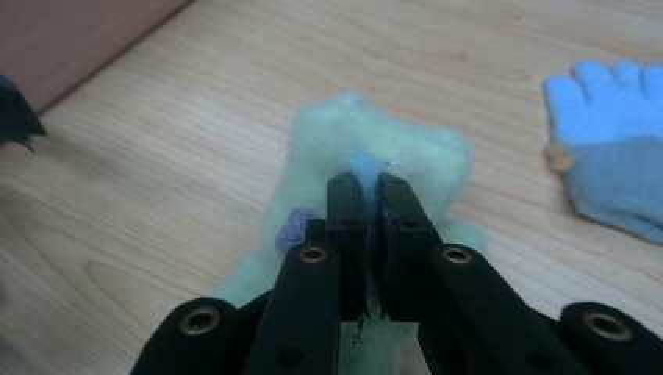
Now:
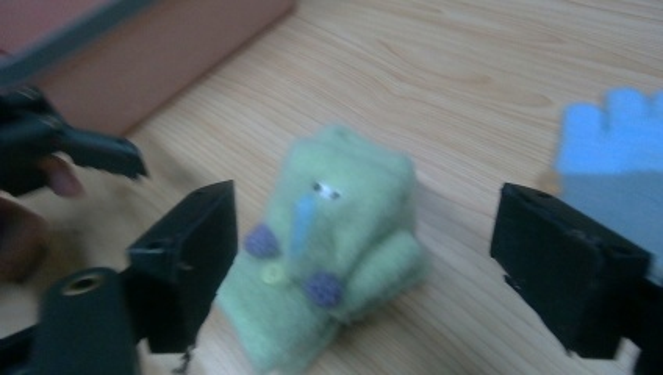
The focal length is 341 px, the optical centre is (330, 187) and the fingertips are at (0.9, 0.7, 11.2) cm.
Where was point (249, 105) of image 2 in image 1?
[193, 91]
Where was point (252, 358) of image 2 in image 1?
out of view
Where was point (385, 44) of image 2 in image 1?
[347, 18]
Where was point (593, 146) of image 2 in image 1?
[586, 116]
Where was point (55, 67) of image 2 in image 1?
out of view
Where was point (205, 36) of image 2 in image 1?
[119, 1]
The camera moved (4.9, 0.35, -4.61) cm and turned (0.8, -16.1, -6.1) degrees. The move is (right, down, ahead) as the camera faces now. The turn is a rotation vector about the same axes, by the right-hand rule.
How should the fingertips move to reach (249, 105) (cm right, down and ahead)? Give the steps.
In image 1: (193, 91)
Lens distortion: small
With the camera's turn undone = (193, 91) rotated by (-0.8, 16.1, 6.1) degrees = (305, 94)
Parallax in x = 305 − 249 = 56 px
Pixels from centre = 305 − 330 = -25 px
Depth = (focal length × move right − pixels from centre × move ahead) ÷ parallax = (341 × 4.9 − (-25) × (-4.61)) ÷ 56 = (1670.9 − 115.25) ÷ 56 = 1555.65 ÷ 56 = 27.8 cm
Right of the camera = (x − centre x) × depth ÷ focal length = (249 − 330) × 27.8 ÷ 341 = -6.6 cm
Down from the camera = (y − centre y) × depth ÷ focal length = (105 − 187) × 27.8 ÷ 341 = -6.7 cm
Offset = (right, down, depth) − fingertips = (-6.6, -6.7, 27.8) − (0.9, 0.7, 11.2) = (-7.5, -7.4, 16.6) cm
Between the fingers? no
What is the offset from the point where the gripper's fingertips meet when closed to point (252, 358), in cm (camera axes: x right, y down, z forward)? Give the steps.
In image 1: out of view, so can't triangulate
Depth by eye ≈ 15.2 cm
Right of the camera = (x − centre x) × depth ÷ focal length = (252 − 330) × 15.2 ÷ 341 = -3.5 cm
Down from the camera = (y − centre y) × depth ÷ focal length = (358 − 187) × 15.2 ÷ 341 = 7.6 cm
Offset = (right, down, depth) − fingertips = (-3.5, 7.6, 15.2) − (0.9, 0.7, 11.2) = (-4.4, 6.9, 4.0) cm
Between the fingers? no
